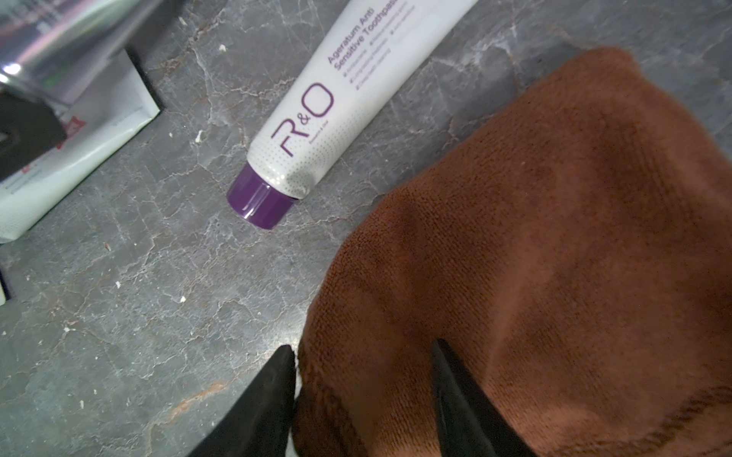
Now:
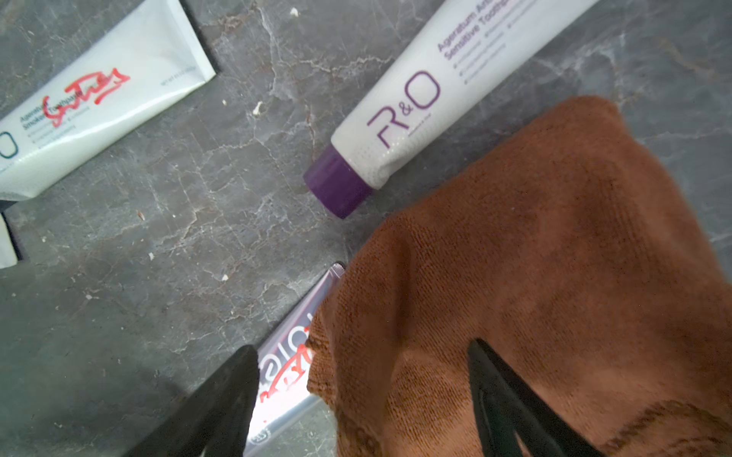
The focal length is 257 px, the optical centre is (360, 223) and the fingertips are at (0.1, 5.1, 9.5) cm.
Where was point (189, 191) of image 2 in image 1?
[146, 219]
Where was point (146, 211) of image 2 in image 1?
[112, 242]
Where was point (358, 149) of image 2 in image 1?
[266, 161]
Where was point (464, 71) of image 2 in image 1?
[354, 78]
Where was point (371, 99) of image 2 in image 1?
[276, 114]
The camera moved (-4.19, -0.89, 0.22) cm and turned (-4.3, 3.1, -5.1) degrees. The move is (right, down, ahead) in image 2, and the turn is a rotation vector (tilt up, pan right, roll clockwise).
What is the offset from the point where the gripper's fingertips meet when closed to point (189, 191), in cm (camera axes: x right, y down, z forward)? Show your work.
Match in image 1: (146, 219)
Lens distortion: small
Without the rotation = (146, 219) rotated by (4.3, -3.1, 5.1) degrees = (122, 178)
Parallax in x = 122 - 189 = -67 px
Pixels from centre = 122 - 360 = -238 px
Depth = (focal length * move right - pixels from centre * move ahead) / parallax = (257 * (-4.19) - (-238) * 0.22) / (-67) = (-1076.83 - (-52.36)) / (-67) = -1024.47 / (-67) = 15.3 cm
Right of the camera = (x - centre x) * depth / focal length = (189 - 360) * 15.3 / 257 = -10.2 cm
Down from the camera = (y - centre y) * depth / focal length = (191 - 223) * 15.3 / 257 = -1.9 cm
Offset = (right, down, depth) - fingertips = (-10.2, -1.9, 15.3) - (0.1, 5.1, 9.5) = (-10.3, -7.0, 5.8) cm
Between the fingers? no
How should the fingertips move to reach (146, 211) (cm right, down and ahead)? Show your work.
Match in image 1: (112, 242)
Lens distortion: small
Without the rotation = (112, 242) rotated by (4.3, -3.1, 5.1) degrees = (84, 199)
Parallax in x = 84 - 146 = -62 px
Pixels from centre = 84 - 360 = -276 px
Depth = (focal length * move right - pixels from centre * move ahead) / parallax = (257 * (-4.19) - (-276) * 0.22) / (-62) = (-1076.83 - (-60.72)) / (-62) = -1016.11 / (-62) = 16.4 cm
Right of the camera = (x - centre x) * depth / focal length = (146 - 360) * 16.4 / 257 = -13.7 cm
Down from the camera = (y - centre y) * depth / focal length = (211 - 223) * 16.4 / 257 = -0.8 cm
Offset = (right, down, depth) - fingertips = (-13.7, -0.8, 16.4) - (0.1, 5.1, 9.5) = (-13.8, -5.9, 6.9) cm
Between the fingers? no
